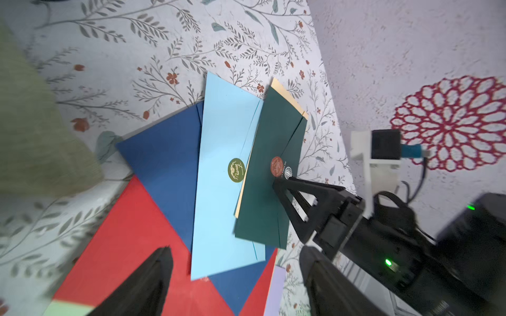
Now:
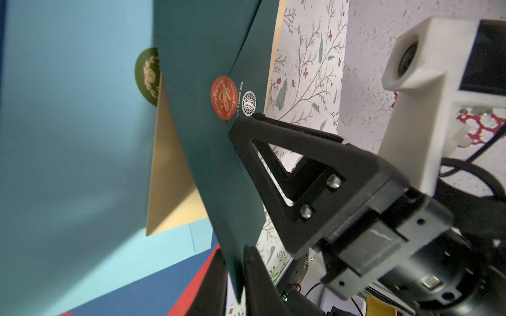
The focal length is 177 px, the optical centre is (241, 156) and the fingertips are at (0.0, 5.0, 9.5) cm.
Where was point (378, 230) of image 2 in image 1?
[331, 222]
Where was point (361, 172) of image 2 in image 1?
[323, 196]
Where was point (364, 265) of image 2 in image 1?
[332, 241]
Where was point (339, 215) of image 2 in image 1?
[317, 217]
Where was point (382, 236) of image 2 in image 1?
[335, 225]
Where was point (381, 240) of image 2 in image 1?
[336, 227]
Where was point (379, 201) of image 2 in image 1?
[333, 208]
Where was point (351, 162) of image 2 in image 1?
[319, 192]
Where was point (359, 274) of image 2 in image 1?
[332, 247]
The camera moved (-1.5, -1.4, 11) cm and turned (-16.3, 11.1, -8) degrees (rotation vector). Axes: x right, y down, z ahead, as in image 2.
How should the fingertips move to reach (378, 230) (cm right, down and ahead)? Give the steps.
In image 1: (331, 222)
Lens distortion: small
Without the rotation = (331, 222) rotated by (16.3, -11.1, 8) degrees = (282, 174)
Disparity in x = 282 - 378 = -96 px
Pixels from centre = 282 - 241 = 41 px
Depth = (focal length * move right - pixels from centre * move ahead) / disparity = (177 * (-1.5) - 41 * 11) / (-96) = (-265.5 - 451) / (-96) = -716.5 / (-96) = 7.5 cm
Right of the camera: about 5.8 cm
Down from the camera: about 2.9 cm
From the fingertips = (right, down, depth) - fingertips = (5.8, 2.9, 7.5) - (0.0, 5.0, 9.5) = (5.8, -2.1, -2.0) cm
Is that point where the fingertips would close? no
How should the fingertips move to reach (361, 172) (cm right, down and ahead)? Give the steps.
In image 1: (323, 196)
Lens distortion: small
Without the rotation = (323, 196) rotated by (16.3, -11.1, 8) degrees = (280, 152)
Disparity in x = 280 - 361 = -81 px
Pixels from centre = 280 - 241 = 39 px
Depth = (focal length * move right - pixels from centre * move ahead) / disparity = (177 * (-1.5) - 39 * 11) / (-81) = (-265.5 - 429) / (-81) = -694.5 / (-81) = 8.6 cm
Right of the camera = (x - centre x) * depth / focal length = (361 - 241) * 8.6 / 177 = 5.8 cm
Down from the camera = (y - centre y) * depth / focal length = (172 - 156) * 8.6 / 177 = 0.8 cm
From the fingertips = (right, down, depth) - fingertips = (5.8, 0.8, 8.6) - (0.0, 5.0, 9.5) = (5.8, -4.2, -0.9) cm
Is that point where the fingertips would close? no
